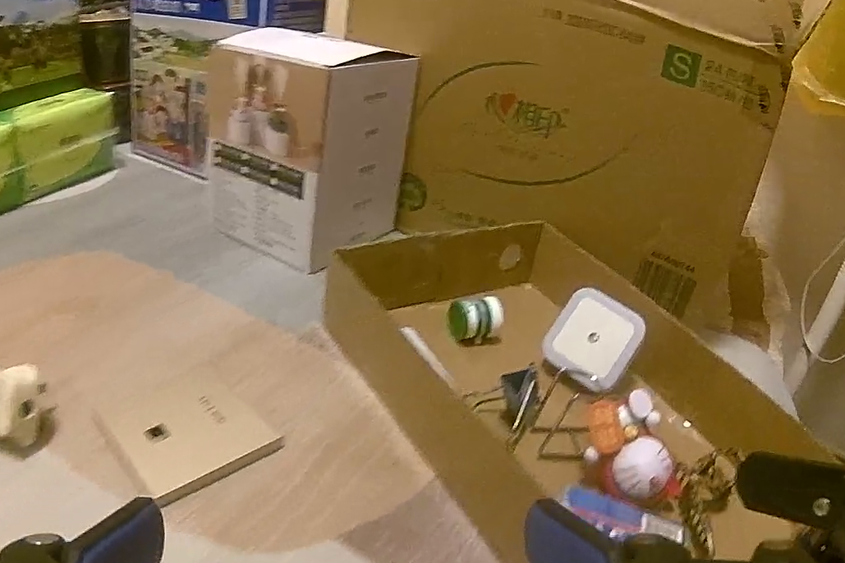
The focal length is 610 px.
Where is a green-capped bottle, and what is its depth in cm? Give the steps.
Position in the image: (477, 321)
Edges: (448, 325), (504, 316)
Apparent size = sqrt((504 - 448)^2 + (325 - 316)^2) = 57 px
Real size ≈ 4.3 cm
Distance from the camera = focal length * real size / apparent size = 610 * 4.3 / 57 = 46.0 cm
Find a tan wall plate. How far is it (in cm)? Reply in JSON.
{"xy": [190, 441], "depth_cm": 34.7}
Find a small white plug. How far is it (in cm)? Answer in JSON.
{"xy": [13, 406], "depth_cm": 31.3}
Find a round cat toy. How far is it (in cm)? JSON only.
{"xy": [638, 469], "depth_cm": 32.3}
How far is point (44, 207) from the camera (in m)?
0.58
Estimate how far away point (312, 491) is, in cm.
34.0
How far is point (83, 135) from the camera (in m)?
0.61
